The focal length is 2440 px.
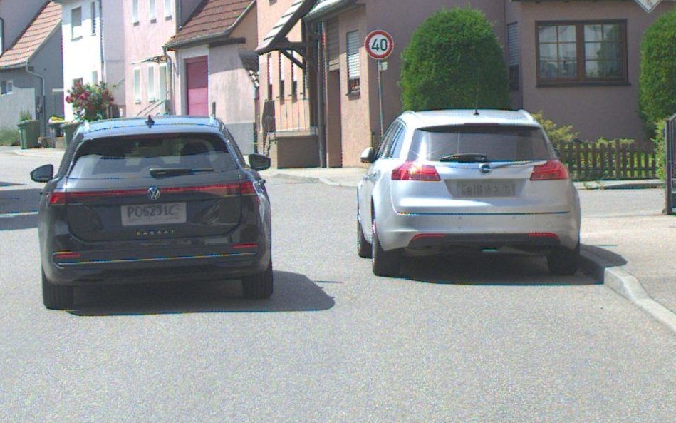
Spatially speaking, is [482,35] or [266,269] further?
[482,35]

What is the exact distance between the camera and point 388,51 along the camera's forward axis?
50.1 meters

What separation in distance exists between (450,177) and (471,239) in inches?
42.5

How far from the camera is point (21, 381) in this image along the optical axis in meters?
13.6

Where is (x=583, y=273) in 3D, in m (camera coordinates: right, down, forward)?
(2.14, 0.54, 21.37)

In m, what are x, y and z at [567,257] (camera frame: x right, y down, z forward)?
(1.96, 0.39, 20.93)

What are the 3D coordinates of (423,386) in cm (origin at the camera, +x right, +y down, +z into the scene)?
(46, 93, 1305)

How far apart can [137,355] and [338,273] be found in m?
6.61

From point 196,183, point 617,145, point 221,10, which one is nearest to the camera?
point 196,183

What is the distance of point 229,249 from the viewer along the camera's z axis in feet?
58.1

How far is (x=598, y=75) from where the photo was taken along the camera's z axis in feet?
163

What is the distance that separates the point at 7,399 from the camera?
42.0 ft

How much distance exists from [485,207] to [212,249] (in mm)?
3713

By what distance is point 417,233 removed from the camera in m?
21.1

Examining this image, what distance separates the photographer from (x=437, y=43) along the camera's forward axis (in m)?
48.5

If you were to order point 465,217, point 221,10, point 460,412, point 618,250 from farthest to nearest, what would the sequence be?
point 221,10
point 618,250
point 465,217
point 460,412

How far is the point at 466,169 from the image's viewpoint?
2087 centimetres

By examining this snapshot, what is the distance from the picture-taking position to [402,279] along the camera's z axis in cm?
2045

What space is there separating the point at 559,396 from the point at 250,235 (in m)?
5.50

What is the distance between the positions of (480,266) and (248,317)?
17.9 ft

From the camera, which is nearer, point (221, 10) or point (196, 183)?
point (196, 183)

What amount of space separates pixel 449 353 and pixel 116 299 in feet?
16.7

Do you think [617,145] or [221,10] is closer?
[617,145]
